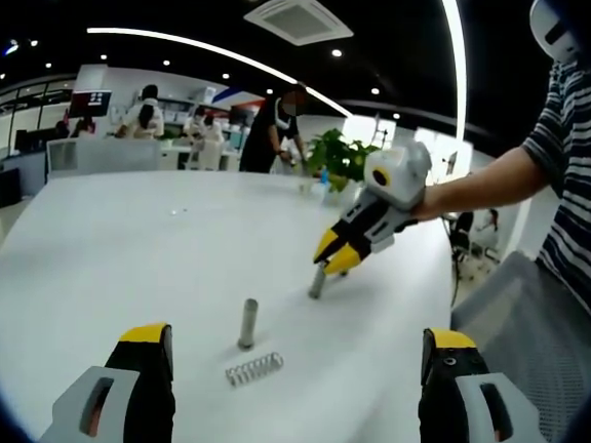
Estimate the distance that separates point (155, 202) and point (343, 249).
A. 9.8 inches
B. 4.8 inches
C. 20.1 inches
C
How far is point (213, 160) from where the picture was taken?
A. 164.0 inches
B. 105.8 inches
B
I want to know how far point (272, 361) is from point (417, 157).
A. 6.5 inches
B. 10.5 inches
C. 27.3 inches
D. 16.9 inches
B
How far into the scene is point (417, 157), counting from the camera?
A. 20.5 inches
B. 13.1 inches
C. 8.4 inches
C
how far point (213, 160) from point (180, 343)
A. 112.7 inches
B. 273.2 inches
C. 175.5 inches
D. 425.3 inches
A
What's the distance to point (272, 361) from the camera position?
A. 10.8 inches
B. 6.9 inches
B
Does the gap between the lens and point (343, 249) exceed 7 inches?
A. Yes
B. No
A
